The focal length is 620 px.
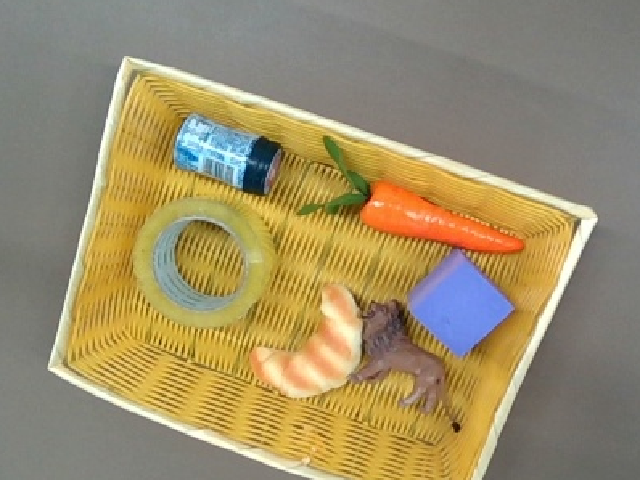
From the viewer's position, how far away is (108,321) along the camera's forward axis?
1.945 ft

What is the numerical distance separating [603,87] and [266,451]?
0.429 metres

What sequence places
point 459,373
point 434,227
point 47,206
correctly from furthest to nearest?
point 47,206 → point 459,373 → point 434,227

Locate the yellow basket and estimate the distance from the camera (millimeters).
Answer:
[89,257], 545 millimeters

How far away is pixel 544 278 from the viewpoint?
50.4 centimetres

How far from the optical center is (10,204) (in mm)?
611

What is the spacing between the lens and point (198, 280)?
1.944 ft

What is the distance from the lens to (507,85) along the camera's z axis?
531 millimetres

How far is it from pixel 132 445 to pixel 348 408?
221 mm

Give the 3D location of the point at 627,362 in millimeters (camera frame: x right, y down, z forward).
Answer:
(284, 112, 541)

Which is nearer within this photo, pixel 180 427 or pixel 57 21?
pixel 180 427

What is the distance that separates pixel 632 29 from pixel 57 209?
534 millimetres

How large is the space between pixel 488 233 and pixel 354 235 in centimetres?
11.9

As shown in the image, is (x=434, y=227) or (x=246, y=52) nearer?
(x=434, y=227)

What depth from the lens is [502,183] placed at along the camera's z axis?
18.73 inches

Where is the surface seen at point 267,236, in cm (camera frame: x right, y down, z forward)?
(-4.5, -0.2, 56.0)

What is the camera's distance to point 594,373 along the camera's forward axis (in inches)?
21.53

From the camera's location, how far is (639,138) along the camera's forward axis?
51.9 cm
